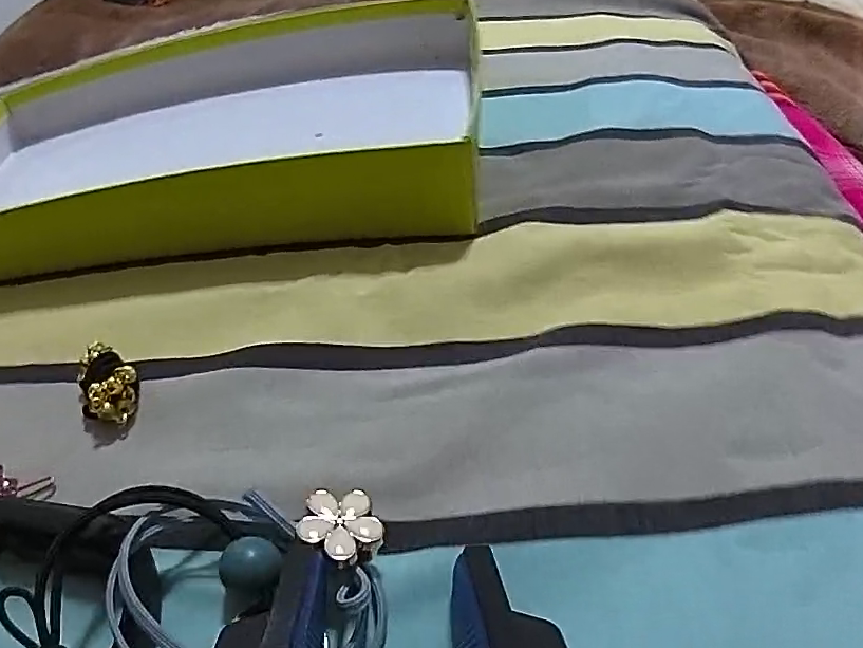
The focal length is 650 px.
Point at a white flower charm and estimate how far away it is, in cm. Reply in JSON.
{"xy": [343, 526], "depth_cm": 12.7}
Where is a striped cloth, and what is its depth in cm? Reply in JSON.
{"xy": [672, 384], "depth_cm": 14.7}
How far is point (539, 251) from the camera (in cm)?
18.2
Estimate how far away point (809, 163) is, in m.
0.20
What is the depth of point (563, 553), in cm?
12.7
